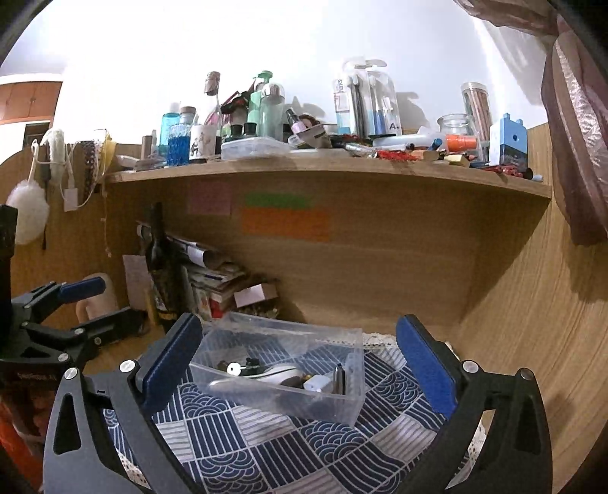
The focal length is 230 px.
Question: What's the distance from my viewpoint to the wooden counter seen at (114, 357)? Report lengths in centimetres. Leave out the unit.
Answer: 33.9

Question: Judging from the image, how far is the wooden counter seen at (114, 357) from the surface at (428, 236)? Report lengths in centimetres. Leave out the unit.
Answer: 69.0

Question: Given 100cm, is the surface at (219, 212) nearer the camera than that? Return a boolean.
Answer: True

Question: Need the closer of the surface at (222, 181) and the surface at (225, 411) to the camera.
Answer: surface at (225, 411)

